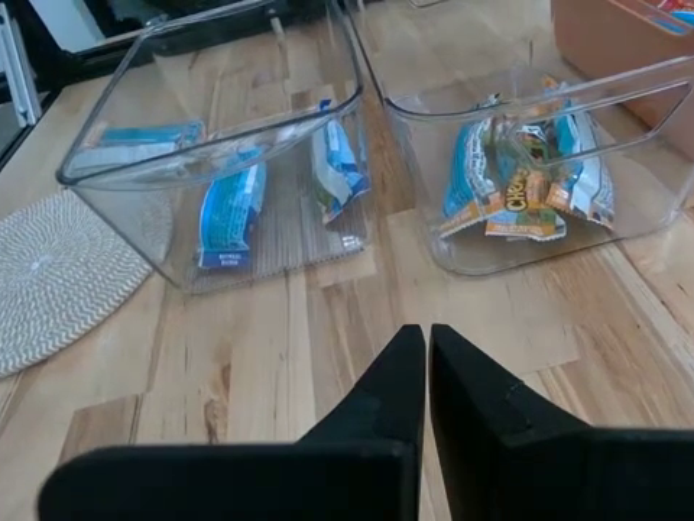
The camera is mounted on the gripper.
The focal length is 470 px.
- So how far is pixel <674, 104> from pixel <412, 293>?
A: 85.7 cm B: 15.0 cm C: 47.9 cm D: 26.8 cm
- B
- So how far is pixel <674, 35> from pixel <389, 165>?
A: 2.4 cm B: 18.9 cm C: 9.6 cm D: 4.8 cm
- B
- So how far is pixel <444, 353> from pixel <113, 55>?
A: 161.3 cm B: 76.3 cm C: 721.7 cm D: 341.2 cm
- B
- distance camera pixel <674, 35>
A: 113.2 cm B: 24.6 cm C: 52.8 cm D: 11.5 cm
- B
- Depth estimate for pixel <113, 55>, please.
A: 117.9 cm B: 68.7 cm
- B
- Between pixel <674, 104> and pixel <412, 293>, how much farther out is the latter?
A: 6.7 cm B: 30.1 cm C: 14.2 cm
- A
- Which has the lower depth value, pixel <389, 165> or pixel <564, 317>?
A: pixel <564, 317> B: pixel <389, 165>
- A
